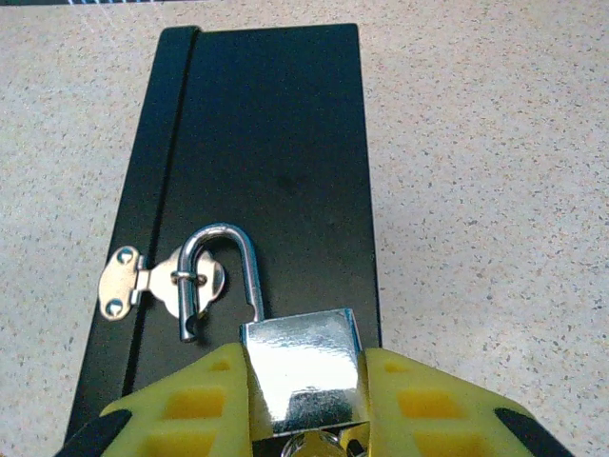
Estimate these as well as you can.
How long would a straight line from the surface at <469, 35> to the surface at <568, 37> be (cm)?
Around 9.3 cm.

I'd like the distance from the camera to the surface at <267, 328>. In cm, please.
Depth: 8.8 cm.

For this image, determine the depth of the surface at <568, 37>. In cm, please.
Depth: 36.6 cm.

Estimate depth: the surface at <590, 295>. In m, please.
Around 0.267 m.

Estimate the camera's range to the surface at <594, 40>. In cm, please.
It's roughly 36.1 cm from the lens.

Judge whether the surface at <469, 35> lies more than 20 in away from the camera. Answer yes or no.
No

